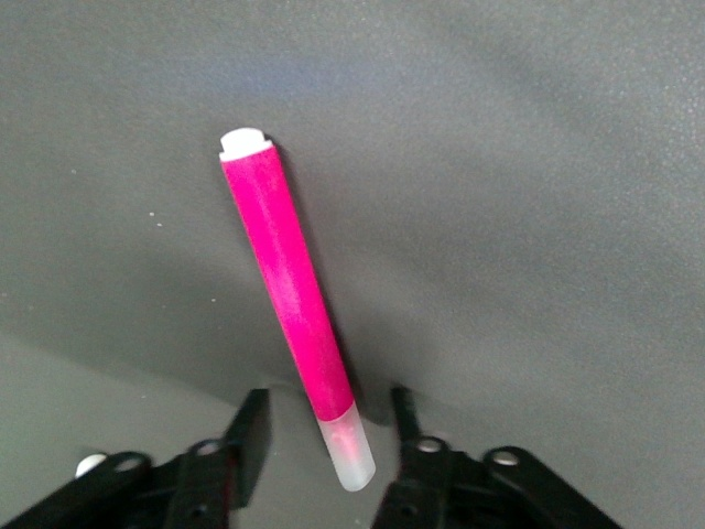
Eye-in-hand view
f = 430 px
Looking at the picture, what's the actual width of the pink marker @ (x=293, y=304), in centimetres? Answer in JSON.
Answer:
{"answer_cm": 1.6}
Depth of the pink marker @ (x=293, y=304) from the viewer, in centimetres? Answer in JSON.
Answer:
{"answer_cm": 13.2}
